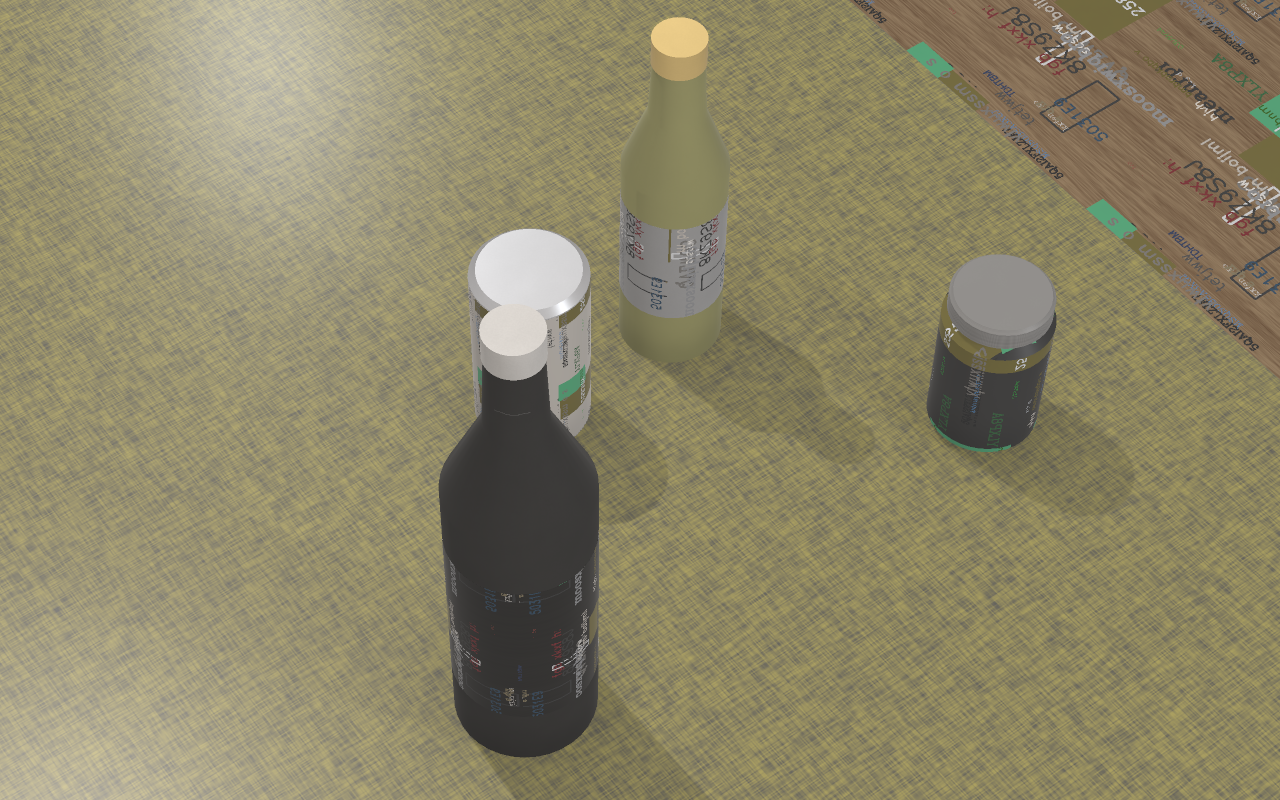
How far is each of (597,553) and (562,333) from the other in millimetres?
176

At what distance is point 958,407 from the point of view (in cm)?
150.4

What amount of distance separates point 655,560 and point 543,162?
0.305m

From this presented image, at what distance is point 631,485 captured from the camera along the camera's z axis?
59.66 inches

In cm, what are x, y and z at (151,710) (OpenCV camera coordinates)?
(-25.6, 16.3, 142.0)

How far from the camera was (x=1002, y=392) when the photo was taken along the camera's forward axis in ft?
4.868

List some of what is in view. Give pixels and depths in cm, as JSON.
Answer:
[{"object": "bottle", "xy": [521, 554], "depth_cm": 126.2}]

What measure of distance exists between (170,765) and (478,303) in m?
0.290

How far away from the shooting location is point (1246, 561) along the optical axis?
4.885 ft

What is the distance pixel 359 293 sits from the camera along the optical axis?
160.0 cm

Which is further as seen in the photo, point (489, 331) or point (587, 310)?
point (587, 310)

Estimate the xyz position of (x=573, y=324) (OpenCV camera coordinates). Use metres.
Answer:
(-0.036, -0.040, 1.453)

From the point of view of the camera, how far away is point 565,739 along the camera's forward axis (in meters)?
1.404

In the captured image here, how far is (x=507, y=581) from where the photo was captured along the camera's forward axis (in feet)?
4.199

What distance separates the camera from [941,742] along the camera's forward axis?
4.641 ft

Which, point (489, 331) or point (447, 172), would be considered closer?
point (489, 331)

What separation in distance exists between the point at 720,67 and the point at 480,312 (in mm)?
347

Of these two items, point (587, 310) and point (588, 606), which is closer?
point (588, 606)
